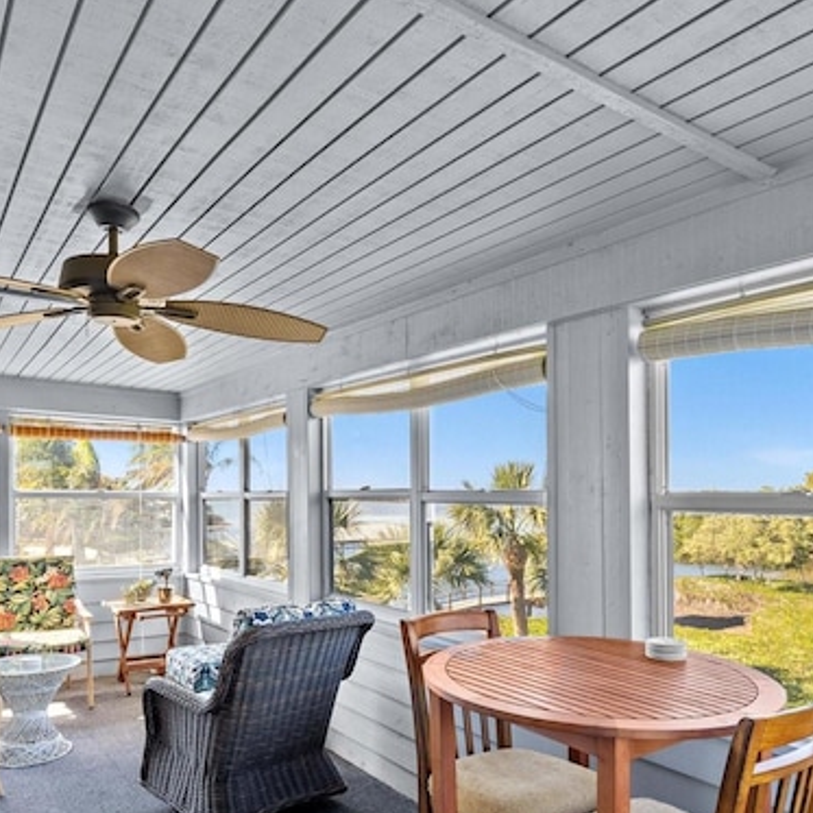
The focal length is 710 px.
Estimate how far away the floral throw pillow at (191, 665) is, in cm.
326.9
